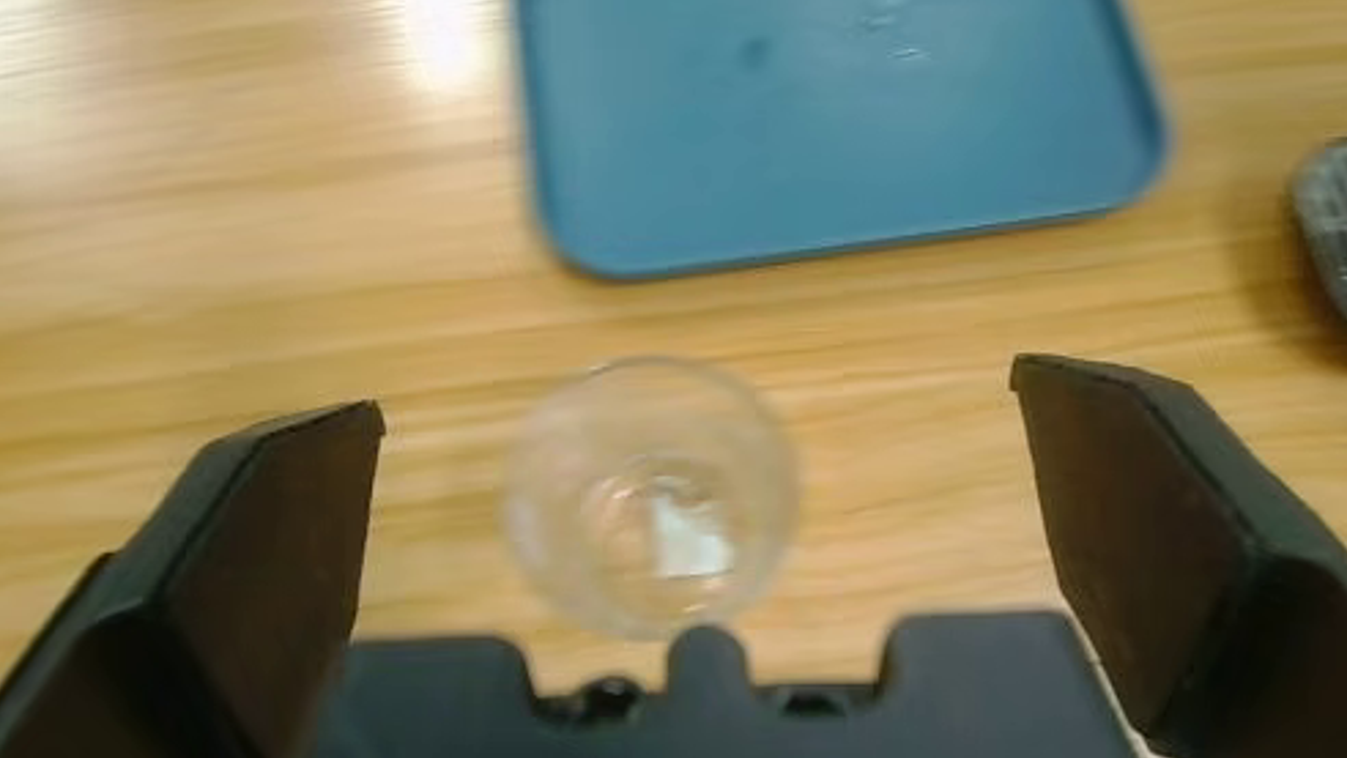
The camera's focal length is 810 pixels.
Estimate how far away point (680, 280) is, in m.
0.30
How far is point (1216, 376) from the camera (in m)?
0.28
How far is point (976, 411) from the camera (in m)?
0.28
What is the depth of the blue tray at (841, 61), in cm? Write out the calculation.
Physical size ~ 23.7 cm
Edge pixels: (526, 104), (1125, 20)
Apparent size = sqrt((1125 - 526)**2 + (104 - 20)**2) = 605 px
Distance from the camera = focal length * physical size / apparent size = 810 * 23.7 / 605 = 31.7 cm
